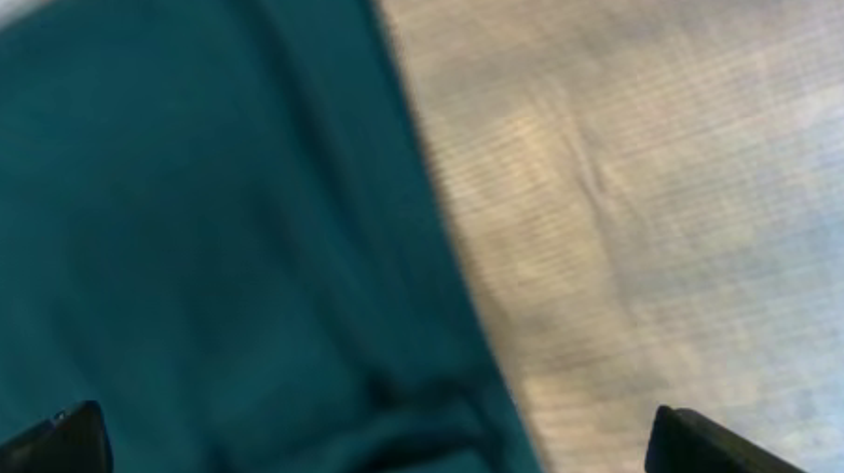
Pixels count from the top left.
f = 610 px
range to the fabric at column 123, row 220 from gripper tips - 119 mm.
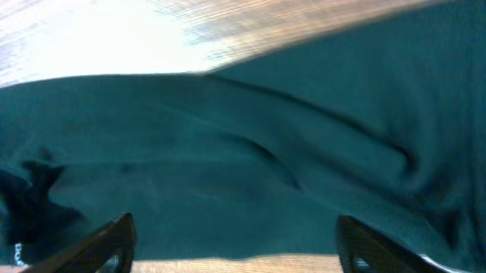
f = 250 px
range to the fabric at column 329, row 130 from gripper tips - 88 mm.
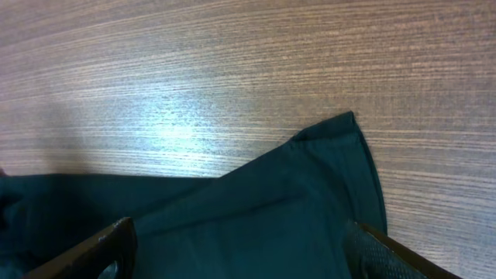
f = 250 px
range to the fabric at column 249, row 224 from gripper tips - 109 mm.
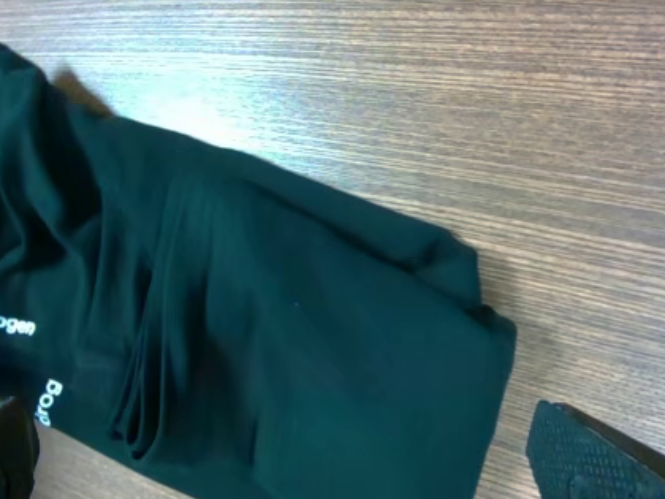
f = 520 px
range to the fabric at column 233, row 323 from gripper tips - 169 mm.
